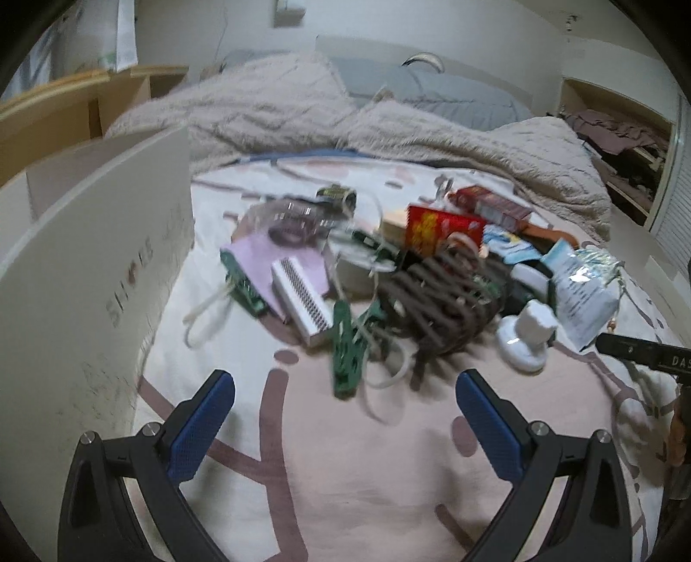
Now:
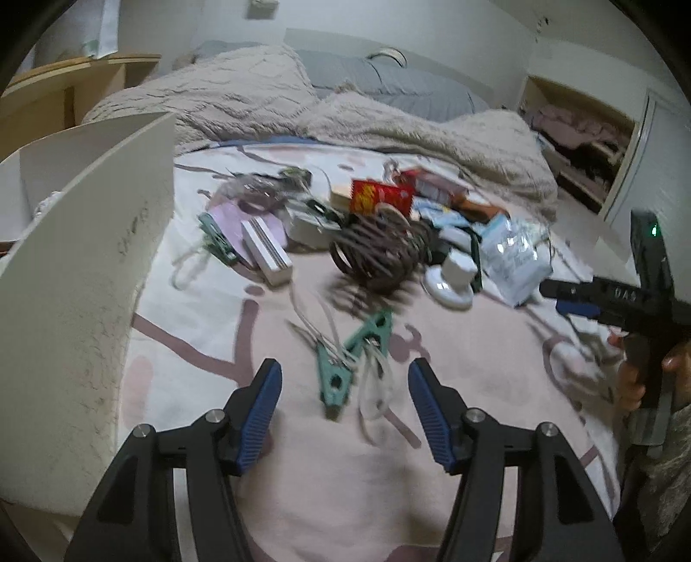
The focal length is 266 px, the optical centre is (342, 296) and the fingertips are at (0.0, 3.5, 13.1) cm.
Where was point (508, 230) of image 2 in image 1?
[573, 259]
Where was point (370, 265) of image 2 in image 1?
[434, 320]
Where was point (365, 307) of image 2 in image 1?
[425, 376]
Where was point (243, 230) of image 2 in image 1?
[273, 273]
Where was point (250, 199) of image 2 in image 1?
[283, 228]
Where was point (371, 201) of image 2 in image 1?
[432, 233]
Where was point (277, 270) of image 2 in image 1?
[316, 332]
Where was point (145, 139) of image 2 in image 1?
[146, 157]
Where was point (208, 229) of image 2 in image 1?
[230, 270]
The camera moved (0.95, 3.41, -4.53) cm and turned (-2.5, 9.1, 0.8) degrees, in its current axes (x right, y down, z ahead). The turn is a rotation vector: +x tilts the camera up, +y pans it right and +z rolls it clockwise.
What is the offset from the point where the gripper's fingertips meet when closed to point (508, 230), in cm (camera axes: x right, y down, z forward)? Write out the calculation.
Same point in image 1: (573, 259)
Lens distortion: too large to triangulate
Estimated depth ≈ 26.0 cm
Right of the camera ≈ 19.4 cm
Down from the camera ≈ -7.7 cm
Offset = (right, down, depth) − fingertips = (19.4, -7.7, 26.0) − (0.0, 3.5, 13.1) = (19.4, -11.2, 12.9) cm
Between the fingers? no
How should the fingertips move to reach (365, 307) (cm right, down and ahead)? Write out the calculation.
Same point in image 1: (425, 376)
Lens distortion: too large to triangulate
Estimated depth ≈ 20.3 cm
Right of the camera = (x − centre x) × depth ÷ focal length = (365 − 342) × 20.3 ÷ 266 = 1.8 cm
Down from the camera = (y − centre y) × depth ÷ focal length = (307 − 296) × 20.3 ÷ 266 = 0.8 cm
Offset = (right, down, depth) − fingertips = (1.8, 0.8, 20.3) − (0.0, 3.5, 13.1) = (1.8, -2.7, 7.2) cm
Between the fingers? no
